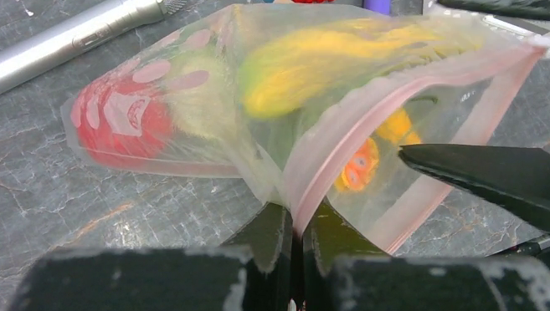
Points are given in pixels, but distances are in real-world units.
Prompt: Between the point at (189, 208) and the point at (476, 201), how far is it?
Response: Somewhere around 35.1 centimeters.

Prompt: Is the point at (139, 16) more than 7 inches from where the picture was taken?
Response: Yes

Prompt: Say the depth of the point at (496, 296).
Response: Its depth is about 3.0 centimeters.

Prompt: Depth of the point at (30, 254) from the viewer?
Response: I'd estimate 34.3 centimeters.

